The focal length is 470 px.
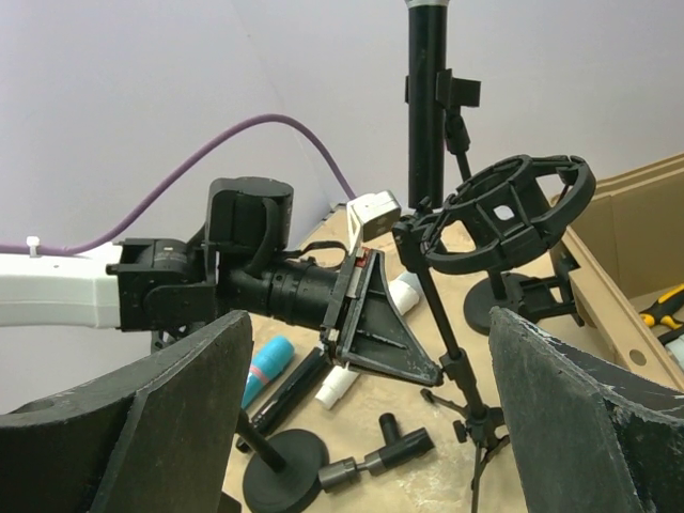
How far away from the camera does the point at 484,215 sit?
0.22 metres

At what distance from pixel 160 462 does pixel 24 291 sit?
0.34m

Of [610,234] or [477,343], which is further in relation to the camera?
[477,343]

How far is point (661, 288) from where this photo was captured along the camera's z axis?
0.52 meters

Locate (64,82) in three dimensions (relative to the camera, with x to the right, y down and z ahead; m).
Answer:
(-0.419, -0.263, 0.728)

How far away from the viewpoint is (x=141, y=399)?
7.9cm

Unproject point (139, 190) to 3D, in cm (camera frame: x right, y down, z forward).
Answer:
(-34.7, -11.3, 82.2)

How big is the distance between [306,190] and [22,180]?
531mm

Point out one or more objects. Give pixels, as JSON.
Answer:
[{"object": "shock mount", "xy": [502, 214]}]

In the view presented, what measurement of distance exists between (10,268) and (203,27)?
665 millimetres

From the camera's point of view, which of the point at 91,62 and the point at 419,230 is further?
the point at 91,62

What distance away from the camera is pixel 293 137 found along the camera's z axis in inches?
40.46

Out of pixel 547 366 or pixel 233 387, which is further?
pixel 233 387

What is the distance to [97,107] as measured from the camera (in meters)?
0.76

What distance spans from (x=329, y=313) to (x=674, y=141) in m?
0.48

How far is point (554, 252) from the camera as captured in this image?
441mm

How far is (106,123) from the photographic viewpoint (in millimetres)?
775

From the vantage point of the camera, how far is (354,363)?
0.39m
